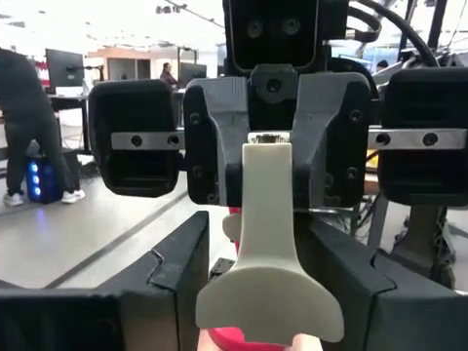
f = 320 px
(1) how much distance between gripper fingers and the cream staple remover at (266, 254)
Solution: The gap is 34 mm.
